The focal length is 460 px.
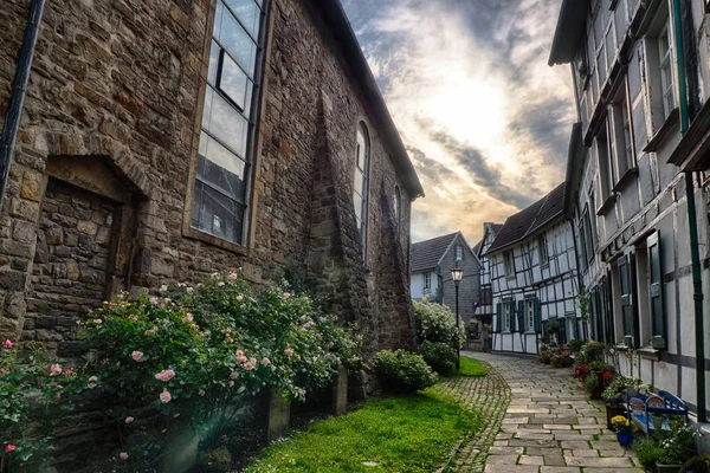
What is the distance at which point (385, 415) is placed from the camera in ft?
21.9

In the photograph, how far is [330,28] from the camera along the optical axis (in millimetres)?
10086

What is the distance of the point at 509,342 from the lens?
21.2 m

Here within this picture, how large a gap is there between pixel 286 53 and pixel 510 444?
7036 mm

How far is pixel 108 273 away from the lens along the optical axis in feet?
14.9

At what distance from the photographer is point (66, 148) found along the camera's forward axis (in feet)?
13.0

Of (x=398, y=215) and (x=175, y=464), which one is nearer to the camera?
(x=175, y=464)

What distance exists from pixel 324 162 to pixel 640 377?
6303 mm

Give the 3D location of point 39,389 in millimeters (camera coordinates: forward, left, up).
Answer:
(3174, 2189, -1064)

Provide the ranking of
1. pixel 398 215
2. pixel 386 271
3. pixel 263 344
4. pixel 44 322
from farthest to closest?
pixel 398 215 → pixel 386 271 → pixel 263 344 → pixel 44 322

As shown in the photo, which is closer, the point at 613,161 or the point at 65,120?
the point at 65,120

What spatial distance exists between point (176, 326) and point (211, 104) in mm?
3455

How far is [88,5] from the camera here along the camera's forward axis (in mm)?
4293

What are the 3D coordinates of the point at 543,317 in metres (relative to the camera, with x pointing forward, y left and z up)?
(17.95, -7.41, -3.18)

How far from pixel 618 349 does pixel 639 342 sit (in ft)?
5.33

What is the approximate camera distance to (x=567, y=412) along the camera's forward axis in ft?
23.5

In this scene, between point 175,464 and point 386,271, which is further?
point 386,271

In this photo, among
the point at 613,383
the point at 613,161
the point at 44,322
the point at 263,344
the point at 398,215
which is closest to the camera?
the point at 44,322

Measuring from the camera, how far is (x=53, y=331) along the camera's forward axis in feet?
13.0

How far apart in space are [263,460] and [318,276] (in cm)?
411

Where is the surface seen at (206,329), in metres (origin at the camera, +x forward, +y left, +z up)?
(4.50, 1.46, -0.91)

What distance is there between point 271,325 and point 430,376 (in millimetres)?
4559

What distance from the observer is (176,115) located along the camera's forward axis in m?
5.41
